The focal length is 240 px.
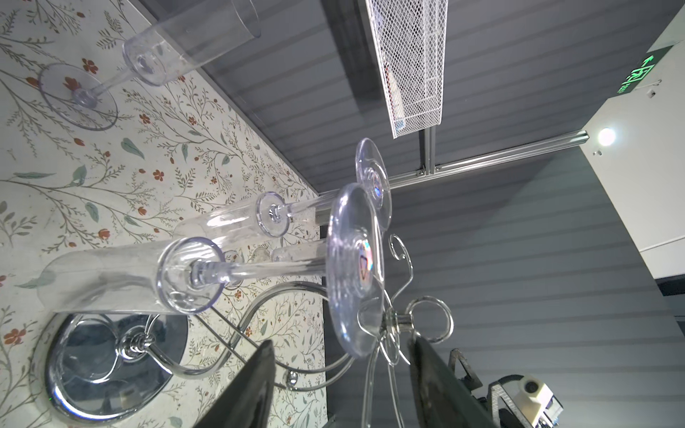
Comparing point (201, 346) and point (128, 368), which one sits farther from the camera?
point (201, 346)

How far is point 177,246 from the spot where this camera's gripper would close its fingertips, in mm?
120

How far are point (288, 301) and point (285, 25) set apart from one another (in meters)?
0.58

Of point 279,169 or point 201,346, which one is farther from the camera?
point 279,169

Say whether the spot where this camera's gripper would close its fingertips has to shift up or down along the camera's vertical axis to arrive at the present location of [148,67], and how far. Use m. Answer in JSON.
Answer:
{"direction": "up", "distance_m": 0.195}

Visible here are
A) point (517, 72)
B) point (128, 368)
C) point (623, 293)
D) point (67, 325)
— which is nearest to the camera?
point (67, 325)

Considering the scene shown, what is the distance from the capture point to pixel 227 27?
0.731 feet

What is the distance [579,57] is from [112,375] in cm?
98.7

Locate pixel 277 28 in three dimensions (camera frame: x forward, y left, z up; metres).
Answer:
(0.463, 0.126, 0.336)

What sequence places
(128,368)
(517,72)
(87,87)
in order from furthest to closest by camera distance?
(517,72) → (87,87) → (128,368)

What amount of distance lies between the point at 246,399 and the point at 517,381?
49.6 cm

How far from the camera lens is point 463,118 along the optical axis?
70.1 cm

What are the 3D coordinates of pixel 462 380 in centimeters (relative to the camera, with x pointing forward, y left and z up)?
(42.7, -21.3, -27.6)

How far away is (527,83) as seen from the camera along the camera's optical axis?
0.61 m

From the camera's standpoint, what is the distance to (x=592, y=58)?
1.827 ft

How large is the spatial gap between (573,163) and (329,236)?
3.448ft

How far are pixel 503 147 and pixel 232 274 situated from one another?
38.21 inches

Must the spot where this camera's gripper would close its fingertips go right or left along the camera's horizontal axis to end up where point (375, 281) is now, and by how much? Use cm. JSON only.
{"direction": "right", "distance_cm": 1.8}

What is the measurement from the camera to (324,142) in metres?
0.76

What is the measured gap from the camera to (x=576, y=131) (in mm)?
792

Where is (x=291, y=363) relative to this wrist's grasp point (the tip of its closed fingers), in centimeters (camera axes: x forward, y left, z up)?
(50.7, 12.7, -30.0)

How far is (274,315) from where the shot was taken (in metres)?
0.57

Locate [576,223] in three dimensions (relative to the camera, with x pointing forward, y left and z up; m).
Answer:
(0.731, -0.713, -0.026)

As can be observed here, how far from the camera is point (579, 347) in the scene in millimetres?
639

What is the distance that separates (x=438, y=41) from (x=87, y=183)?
52.9cm

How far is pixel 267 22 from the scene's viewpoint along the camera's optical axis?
452mm

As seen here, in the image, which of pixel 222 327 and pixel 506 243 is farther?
pixel 506 243
